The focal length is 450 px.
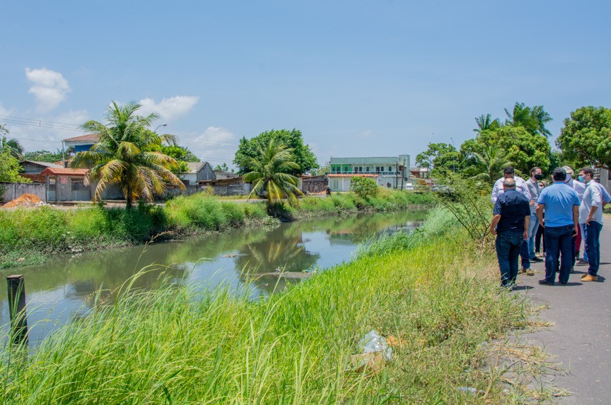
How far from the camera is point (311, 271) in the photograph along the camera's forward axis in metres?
13.7

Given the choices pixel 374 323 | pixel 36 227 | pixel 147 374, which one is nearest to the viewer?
pixel 147 374

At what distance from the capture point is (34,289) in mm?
12789

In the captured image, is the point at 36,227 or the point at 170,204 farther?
the point at 170,204

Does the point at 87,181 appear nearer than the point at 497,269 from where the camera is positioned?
No

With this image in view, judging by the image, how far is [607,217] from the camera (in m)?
22.4

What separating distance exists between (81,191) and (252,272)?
2406cm

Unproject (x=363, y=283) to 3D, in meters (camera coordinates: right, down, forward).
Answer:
(0.92, 1.27, 7.08)

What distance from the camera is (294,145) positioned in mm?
60125

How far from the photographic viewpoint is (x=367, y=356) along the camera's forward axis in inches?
150

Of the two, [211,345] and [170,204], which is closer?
[211,345]

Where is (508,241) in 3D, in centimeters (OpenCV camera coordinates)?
(297, 57, 654)

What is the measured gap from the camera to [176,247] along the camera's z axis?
2123 cm

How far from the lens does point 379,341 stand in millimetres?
4199

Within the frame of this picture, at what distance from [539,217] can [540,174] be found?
1922 millimetres

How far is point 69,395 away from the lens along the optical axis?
2.81m

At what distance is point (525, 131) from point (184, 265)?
31.8m

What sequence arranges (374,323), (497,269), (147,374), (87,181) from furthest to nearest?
(87,181)
(497,269)
(374,323)
(147,374)

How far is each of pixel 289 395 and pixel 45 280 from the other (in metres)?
13.7

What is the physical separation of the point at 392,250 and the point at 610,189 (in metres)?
27.5

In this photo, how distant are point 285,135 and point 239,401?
190ft

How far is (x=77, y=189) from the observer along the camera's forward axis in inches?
1323

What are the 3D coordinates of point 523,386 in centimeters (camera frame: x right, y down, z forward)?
(170, 143, 347)
